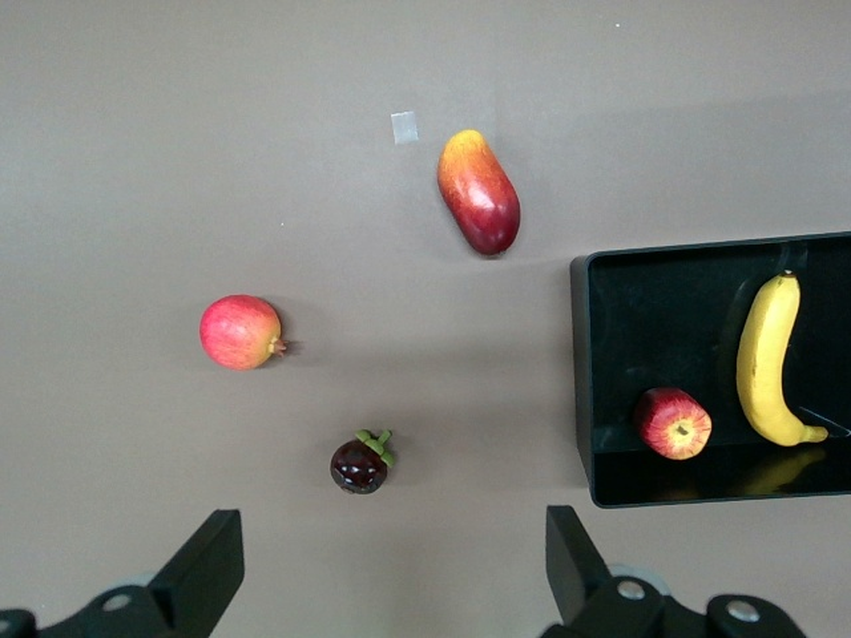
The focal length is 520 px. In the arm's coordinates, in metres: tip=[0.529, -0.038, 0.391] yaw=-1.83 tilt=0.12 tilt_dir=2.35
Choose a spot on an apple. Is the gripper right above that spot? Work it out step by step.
Apple: pixel (674, 425)
Spot straight below the gripper: (441, 313)
Error right in the picture ≈ 0.231 m
Error up in the picture ≈ -0.106 m
Picture right, in the arm's axes = (cos(yaw), sin(yaw)) = (cos(-1.83), sin(-1.83)) = (-0.256, -0.967)
Picture up, in the arm's axes = (-sin(yaw), cos(yaw)) = (0.967, -0.256)
Move = error right × picture right + error up × picture up = 0.231 × (-0.256, -0.967) + (-0.106) × (0.967, -0.256) = (-0.162, -0.196) m
Target = tip + move = (0.529, -0.038) + (-0.162, -0.196) = (0.367, -0.234) m
Distance to move = √((-0.162)² + (-0.196)²) = 0.254 m
Lined up (within 0.02 m)? 0.254 ≥ 0.02, so no
